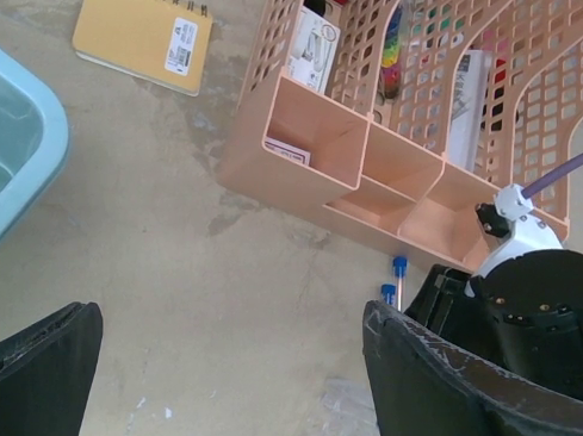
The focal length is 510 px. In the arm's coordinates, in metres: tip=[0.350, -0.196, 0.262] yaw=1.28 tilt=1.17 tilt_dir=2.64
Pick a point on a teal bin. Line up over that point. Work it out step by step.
Teal bin: pixel (30, 126)
Spot straight below the gripper: (93, 350)
Offset right in the image: about -0.060 m
Offset up in the image: about 0.101 m
Image right, in the arm's axes = (cos(yaw), sin(yaw)) = (cos(1.28), sin(1.28)) = (0.287, 0.958)
Image up, in the arm's axes = (-sin(yaw), cos(yaw)) = (-0.958, 0.287)
Move = offset right * image right + offset up * image up = -0.060 * (0.287, 0.958) + 0.101 * (-0.958, 0.287) = (-0.114, -0.028) m
Target = tip + move = (0.350, -0.196) + (-0.114, -0.028) = (0.236, -0.224) m
Distance to move = sqrt((-0.114)^2 + (-0.028)^2) = 0.117 m
Lined up to begin with (within 0.02 m)? 0.117 >= 0.02, so no
